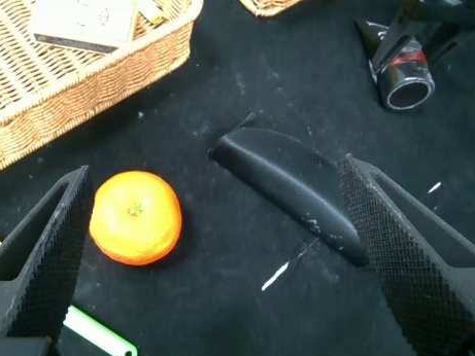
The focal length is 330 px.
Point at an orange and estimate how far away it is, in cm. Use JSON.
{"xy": [137, 215], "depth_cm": 24.6}
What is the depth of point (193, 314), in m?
0.277
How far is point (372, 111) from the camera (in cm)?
37.6
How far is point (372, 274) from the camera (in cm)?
31.2
